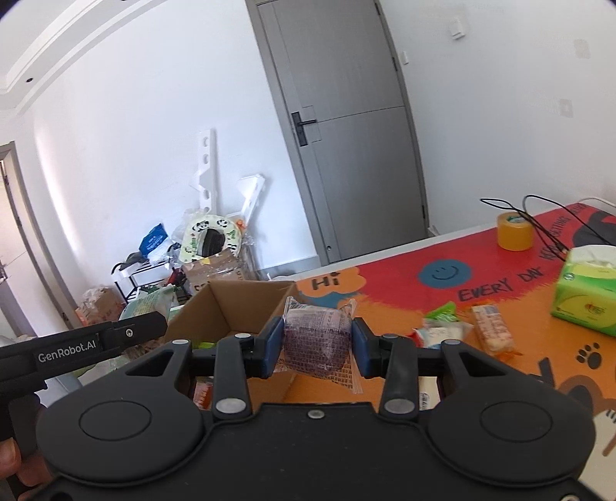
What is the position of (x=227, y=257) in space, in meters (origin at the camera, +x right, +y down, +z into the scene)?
(-0.552, 0.017, 1.743)

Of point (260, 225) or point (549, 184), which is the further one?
point (260, 225)

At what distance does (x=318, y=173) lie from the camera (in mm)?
1897

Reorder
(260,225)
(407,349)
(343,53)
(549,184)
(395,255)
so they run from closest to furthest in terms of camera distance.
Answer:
(407,349) → (395,255) → (549,184) → (343,53) → (260,225)

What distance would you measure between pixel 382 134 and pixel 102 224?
2.31 meters

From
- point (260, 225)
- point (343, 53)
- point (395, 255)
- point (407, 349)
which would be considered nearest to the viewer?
point (407, 349)

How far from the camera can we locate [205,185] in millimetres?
1763

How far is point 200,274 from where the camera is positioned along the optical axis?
176.8cm

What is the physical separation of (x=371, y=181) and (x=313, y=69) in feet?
2.84

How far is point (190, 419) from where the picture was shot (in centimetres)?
4.9

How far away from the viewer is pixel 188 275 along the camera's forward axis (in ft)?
5.82

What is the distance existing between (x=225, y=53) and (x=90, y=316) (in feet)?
8.10

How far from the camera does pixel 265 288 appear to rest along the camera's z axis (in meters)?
0.39

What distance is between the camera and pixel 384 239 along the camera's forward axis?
212.7 centimetres

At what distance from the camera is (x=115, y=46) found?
1.34 meters

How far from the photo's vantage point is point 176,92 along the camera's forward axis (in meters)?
1.58

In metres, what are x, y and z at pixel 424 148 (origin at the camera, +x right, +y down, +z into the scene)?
(0.721, -0.702, 1.729)

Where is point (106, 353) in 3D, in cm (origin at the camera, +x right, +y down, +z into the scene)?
(-10.9, 5.1, 11.4)

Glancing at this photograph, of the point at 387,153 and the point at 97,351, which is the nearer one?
the point at 97,351

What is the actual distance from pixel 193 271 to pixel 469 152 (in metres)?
1.74

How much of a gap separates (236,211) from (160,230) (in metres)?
0.64

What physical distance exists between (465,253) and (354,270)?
0.22 meters
